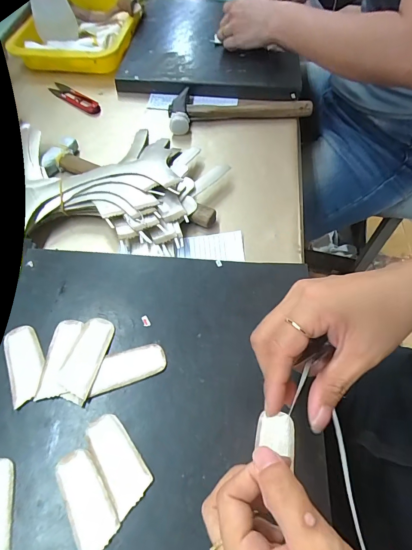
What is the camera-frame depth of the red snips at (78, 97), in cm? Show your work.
Edges: (49, 88), (99, 114)
Actual span parallel to the image plane ≈ 9.2 cm
Span in pixels = √((99 - 49)² + (114 - 88)²) = 56 px
Focal length ≈ 340 px
Distance = focal length · actual span / span in pixels = 340 · 9.2 / 56 = 55.9 cm
